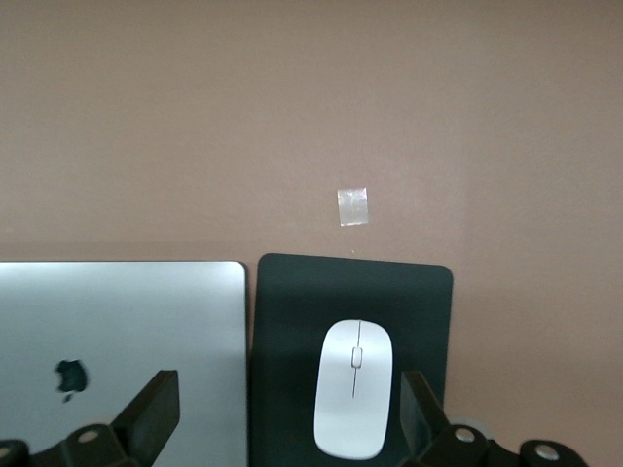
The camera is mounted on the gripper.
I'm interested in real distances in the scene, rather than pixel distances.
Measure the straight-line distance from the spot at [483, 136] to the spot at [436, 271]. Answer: About 0.117 m apart.
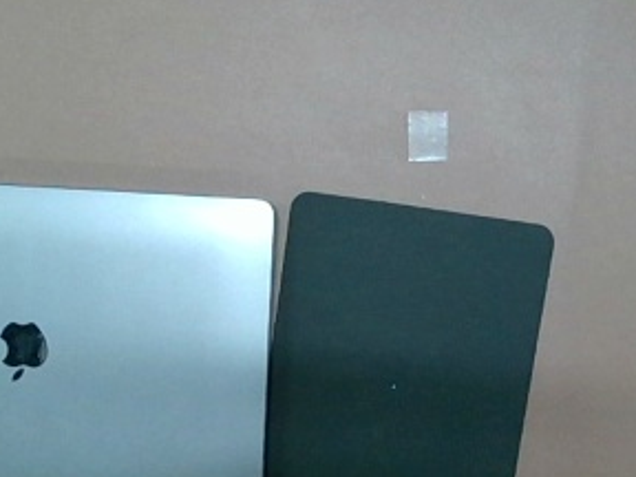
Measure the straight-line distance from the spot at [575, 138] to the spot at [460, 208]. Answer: About 0.081 m apart.
